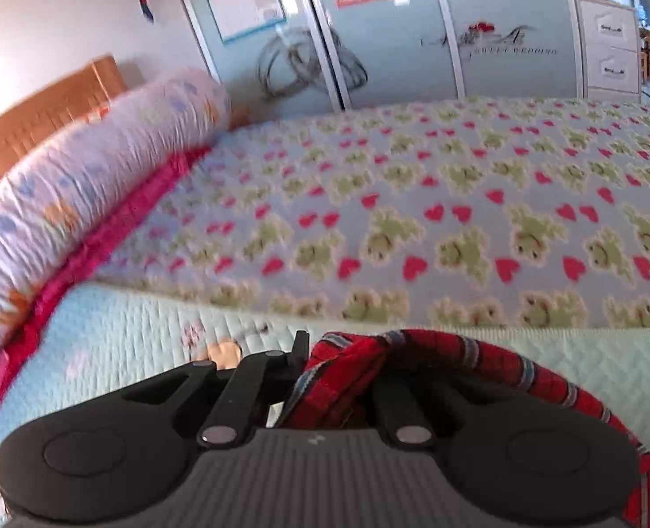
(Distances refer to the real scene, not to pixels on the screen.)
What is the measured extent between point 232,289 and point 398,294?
0.20 meters

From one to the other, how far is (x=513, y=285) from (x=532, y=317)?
4.2 centimetres

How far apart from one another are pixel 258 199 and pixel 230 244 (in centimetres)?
11.7

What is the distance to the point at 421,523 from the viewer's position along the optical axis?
0.04m

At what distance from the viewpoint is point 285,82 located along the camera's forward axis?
65.06 inches

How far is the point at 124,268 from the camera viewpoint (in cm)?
51.1

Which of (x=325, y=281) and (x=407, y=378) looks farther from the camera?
(x=325, y=281)

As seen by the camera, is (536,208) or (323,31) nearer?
(536,208)

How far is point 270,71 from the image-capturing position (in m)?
1.63

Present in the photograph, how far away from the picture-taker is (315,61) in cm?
153.0

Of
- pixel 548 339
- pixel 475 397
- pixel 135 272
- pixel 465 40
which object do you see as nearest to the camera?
pixel 475 397

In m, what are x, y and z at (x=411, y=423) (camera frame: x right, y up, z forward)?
(0.018, -0.032, 0.060)

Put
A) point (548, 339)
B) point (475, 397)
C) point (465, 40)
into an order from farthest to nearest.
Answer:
1. point (465, 40)
2. point (548, 339)
3. point (475, 397)

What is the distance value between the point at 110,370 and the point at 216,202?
366 millimetres

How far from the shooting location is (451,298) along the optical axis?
0.935 ft

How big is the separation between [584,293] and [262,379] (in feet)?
0.99

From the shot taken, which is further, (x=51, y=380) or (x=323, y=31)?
(x=323, y=31)

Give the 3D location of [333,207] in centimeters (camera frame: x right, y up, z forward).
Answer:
(1.2, 8.0, 45.7)

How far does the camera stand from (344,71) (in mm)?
1524

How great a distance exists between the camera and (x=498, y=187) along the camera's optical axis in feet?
1.27

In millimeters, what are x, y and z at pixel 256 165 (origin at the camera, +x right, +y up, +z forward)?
(-148, 213, 676)

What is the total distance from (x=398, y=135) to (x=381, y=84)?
1147 mm

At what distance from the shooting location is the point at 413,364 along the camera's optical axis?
8.8 cm
